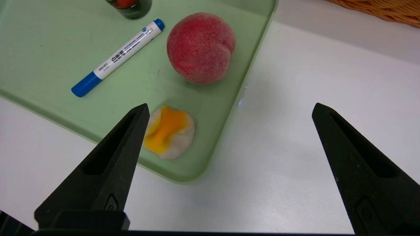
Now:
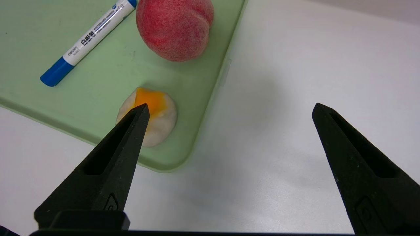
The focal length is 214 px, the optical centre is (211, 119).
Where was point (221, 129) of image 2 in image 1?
[235, 147]
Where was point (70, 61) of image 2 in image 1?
[99, 75]
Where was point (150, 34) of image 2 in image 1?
[180, 61]
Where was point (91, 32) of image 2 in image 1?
[121, 51]
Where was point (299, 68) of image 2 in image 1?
[310, 96]
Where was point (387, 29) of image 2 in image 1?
[390, 65]
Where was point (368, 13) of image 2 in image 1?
[374, 50]
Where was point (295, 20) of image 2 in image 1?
[308, 51]
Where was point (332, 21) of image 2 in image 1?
[342, 55]
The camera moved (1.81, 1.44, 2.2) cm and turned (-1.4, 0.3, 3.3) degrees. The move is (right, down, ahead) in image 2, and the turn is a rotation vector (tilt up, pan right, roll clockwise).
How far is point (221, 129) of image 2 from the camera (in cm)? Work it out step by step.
In image 1: (235, 147)
Lens distortion: small
With the camera's turn undone = (235, 147) rotated by (1.4, -0.3, -3.3) degrees = (235, 140)
Disparity in x = 235 - 221 = 14 px
Pixels from centre = 235 - 211 = 24 px
Depth = (focal length · move right - pixels from centre · move ahead) / disparity = (214 · 1.81 - 24 · 2.2) / 14 = (387.34 - 52.8) / 14 = 334.54 / 14 = 23.9 cm
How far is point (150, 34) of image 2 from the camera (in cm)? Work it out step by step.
In image 1: (180, 61)
Lens distortion: small
With the camera's turn undone = (180, 61) rotated by (1.4, -0.3, -3.3) degrees = (175, 57)
Disparity in x = 175 - 150 = 25 px
Pixels from centre = 175 - 211 = -36 px
Depth = (focal length · move right - pixels from centre · move ahead) / disparity = (214 · 1.81 - (-36) · 2.2) / 25 = (387.34 - (-79.2)) / 25 = 466.54 / 25 = 18.7 cm
